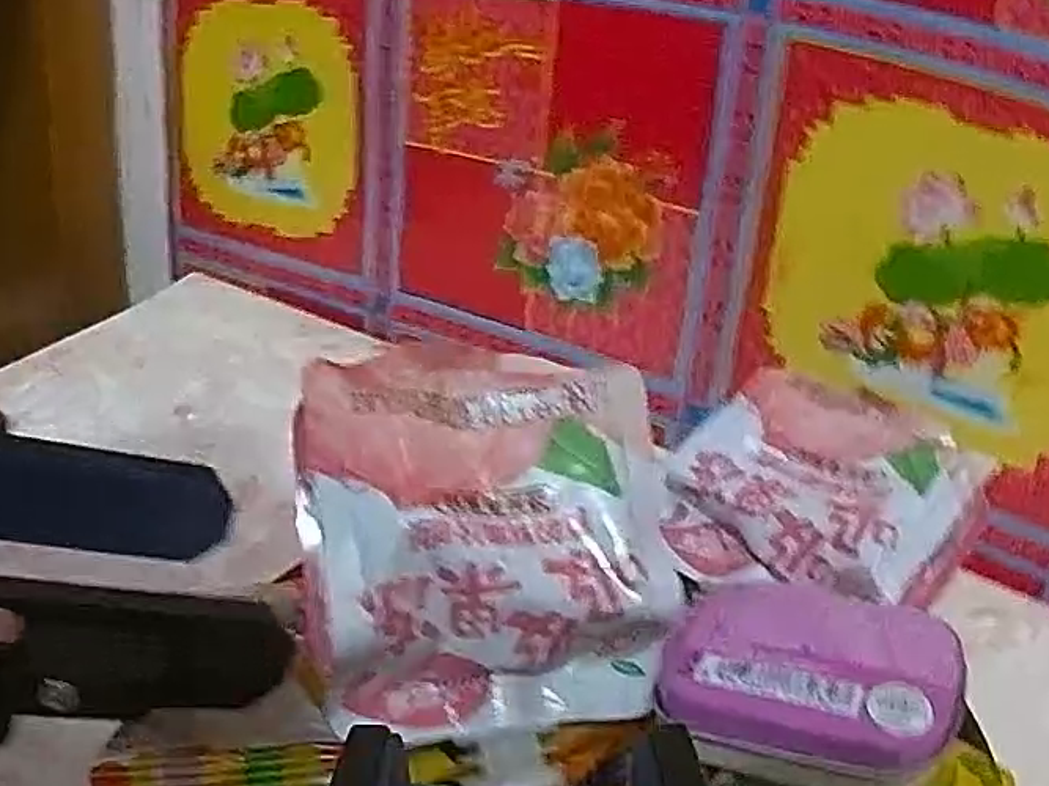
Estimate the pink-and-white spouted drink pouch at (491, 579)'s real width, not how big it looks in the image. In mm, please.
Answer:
67
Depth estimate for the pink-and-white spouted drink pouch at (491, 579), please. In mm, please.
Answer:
172
